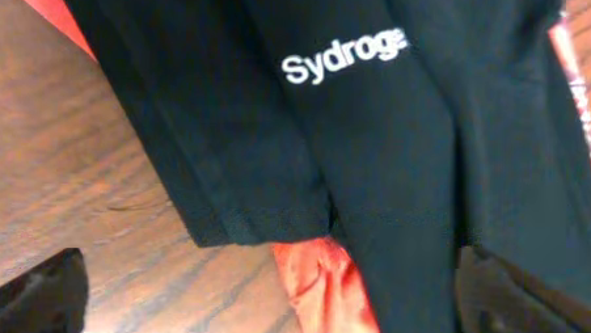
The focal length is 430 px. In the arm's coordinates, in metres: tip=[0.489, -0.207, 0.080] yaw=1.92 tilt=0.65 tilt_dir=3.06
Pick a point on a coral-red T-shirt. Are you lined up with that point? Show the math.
Coral-red T-shirt: pixel (315, 274)
Going straight down, the gripper lands at: (206, 239)
Offset right in the picture ≈ 0.049 m
Offset up in the picture ≈ -0.017 m
Picture right, in the arm's axes = (cos(yaw), sin(yaw)) = (cos(1.92), sin(1.92)) = (-0.342, 0.940)
Picture up, in the arm's axes = (-sin(yaw), cos(yaw)) = (-0.940, -0.342)
Move = offset right × picture right + offset up × picture up = 0.049 × (-0.342, 0.940) + (-0.017) × (-0.940, -0.342) = (-0.001, 0.052) m
Goal = tip + move = (0.489, -0.207) + (-0.001, 0.052) = (0.488, -0.155) m
Distance to move = √((-0.001)² + 0.052²) = 0.052 m
Lined up (within 0.02 m)? 0.052 ≥ 0.02, so no
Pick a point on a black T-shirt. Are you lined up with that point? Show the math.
Black T-shirt: pixel (404, 114)
Going straight down, the gripper lands at: (206, 239)
Offset right in the picture ≈ 0.075 m
Offset up in the picture ≈ 0.051 m
Picture right, in the arm's axes = (cos(yaw), sin(yaw)) = (cos(1.92), sin(1.92)) = (-0.342, 0.940)
Picture up, in the arm's axes = (-sin(yaw), cos(yaw)) = (-0.940, -0.342)
Move = offset right × picture right + offset up × picture up = 0.075 × (-0.342, 0.940) + 0.051 × (-0.940, -0.342) = (-0.074, 0.053) m
Goal = tip + move = (0.489, -0.207) + (-0.074, 0.053) = (0.415, -0.154) m
Distance to move = √((-0.074)² + 0.053²) = 0.091 m
Lined up (within 0.02 m)? 0.091 ≥ 0.02, so no
